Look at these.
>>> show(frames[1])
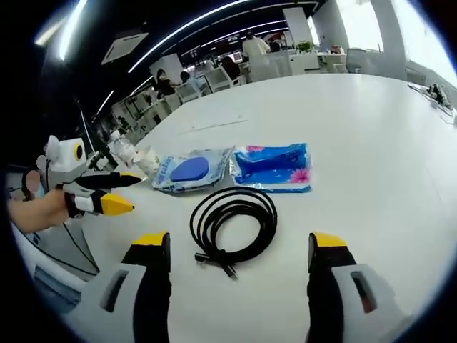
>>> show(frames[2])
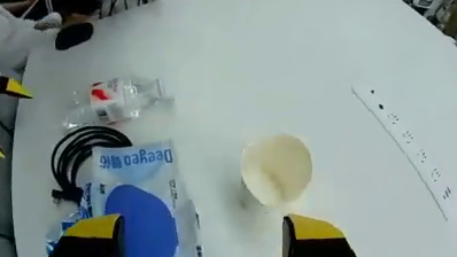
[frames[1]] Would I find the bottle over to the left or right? left
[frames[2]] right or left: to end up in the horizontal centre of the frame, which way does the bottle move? right
